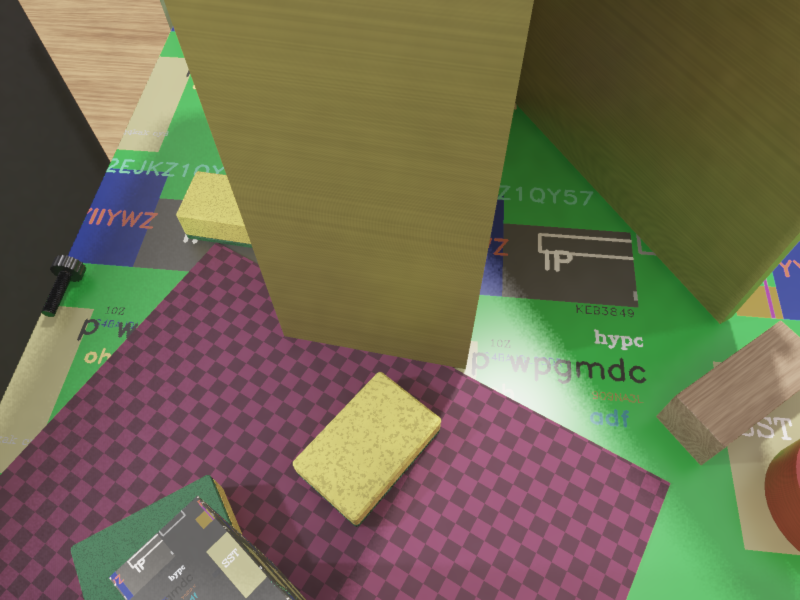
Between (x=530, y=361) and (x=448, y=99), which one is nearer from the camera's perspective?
(x=448, y=99)

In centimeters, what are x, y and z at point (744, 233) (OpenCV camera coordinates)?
(27.4, -5.3, 50.2)

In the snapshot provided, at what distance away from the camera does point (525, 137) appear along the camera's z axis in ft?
2.305

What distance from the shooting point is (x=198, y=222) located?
1.987ft

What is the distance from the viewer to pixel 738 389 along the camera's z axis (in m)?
0.493

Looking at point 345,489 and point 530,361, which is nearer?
point 345,489

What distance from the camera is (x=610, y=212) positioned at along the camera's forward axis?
0.646m

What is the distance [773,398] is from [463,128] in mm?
349

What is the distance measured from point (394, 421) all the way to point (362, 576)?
11.6 cm

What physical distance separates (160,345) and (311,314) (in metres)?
0.152

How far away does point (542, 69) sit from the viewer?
651 mm

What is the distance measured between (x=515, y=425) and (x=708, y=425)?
0.480 feet

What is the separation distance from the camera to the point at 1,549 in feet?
1.578

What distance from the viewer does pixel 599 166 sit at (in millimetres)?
634

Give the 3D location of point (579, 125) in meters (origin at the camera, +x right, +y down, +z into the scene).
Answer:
(0.181, -0.176, 0.635)

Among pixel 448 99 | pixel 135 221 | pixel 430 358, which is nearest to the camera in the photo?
pixel 448 99

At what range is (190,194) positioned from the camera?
2.018ft

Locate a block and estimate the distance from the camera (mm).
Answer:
(735, 393), 492 mm
